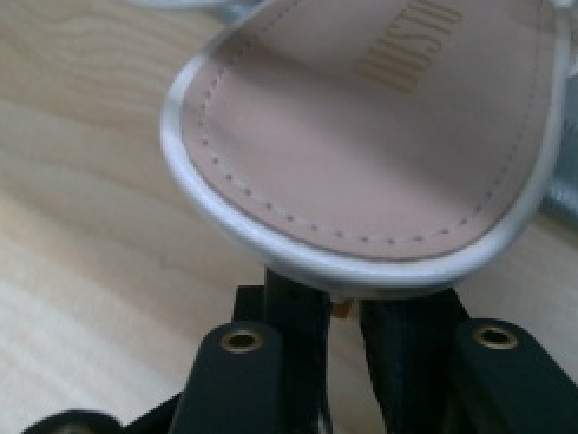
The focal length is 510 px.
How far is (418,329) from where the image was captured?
77 millimetres

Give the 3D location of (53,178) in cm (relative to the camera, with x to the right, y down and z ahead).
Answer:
(-7.1, -1.2, 15.4)

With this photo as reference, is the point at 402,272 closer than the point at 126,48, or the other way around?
the point at 402,272

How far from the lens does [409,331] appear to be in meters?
0.08

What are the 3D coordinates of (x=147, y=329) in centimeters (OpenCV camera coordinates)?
(-3.8, 3.0, 13.7)

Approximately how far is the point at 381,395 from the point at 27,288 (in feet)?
0.35

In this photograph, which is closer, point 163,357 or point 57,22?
point 163,357

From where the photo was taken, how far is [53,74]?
0.549 feet

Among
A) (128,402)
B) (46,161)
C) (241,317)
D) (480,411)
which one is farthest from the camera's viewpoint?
(46,161)

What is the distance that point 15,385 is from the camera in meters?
0.13

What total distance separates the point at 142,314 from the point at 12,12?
11.8 centimetres

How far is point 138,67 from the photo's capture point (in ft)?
0.55

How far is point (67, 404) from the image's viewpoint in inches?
5.19

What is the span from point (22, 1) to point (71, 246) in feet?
0.31

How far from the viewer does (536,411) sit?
0.06 meters

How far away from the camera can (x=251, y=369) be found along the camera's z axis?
66 millimetres

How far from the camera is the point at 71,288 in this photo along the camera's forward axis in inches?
5.61

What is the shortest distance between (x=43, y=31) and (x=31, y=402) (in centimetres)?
11.9

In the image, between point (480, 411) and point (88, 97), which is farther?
point (88, 97)

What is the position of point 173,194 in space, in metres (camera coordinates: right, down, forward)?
(-0.034, -0.007, 0.150)

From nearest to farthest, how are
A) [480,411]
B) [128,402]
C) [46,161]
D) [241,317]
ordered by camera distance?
[480,411] → [241,317] → [128,402] → [46,161]

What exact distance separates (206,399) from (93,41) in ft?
0.48
